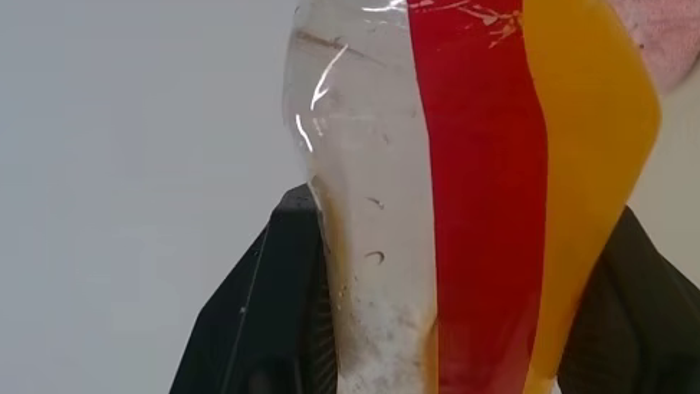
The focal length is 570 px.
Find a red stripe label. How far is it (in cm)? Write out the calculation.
Pixel: (506, 271)
Opposite edges: (436, 237), (544, 233)
Apparent size = sqrt((544 - 436)^2 + (237 - 233)^2) = 108 px
Physical size ≈ 1.2 cm
Distance from the camera = focal length * physical size / apparent size = 570 * 1.2 / 108 = 6.3 cm
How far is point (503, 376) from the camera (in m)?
0.073
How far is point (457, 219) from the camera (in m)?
0.064
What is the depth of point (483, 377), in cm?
7.3
